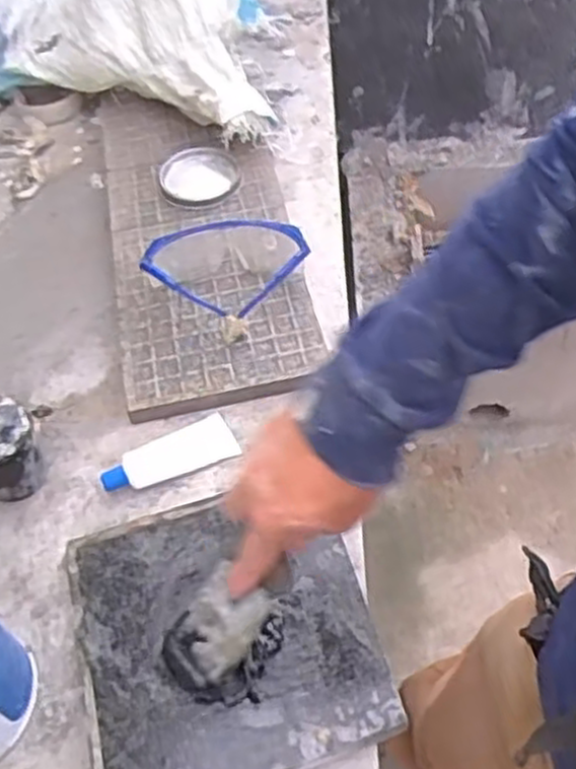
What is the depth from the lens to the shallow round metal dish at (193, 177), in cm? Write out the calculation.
Edges: (157, 177), (239, 177)
True span parallel to the image plane ≈ 8.9 cm
Apparent span = 239 − 157 = 82 px
Focal length ≈ 790 px
Depth = focal length × true span ÷ apparent span = 790 × 8.9 ÷ 82 = 85.7 cm
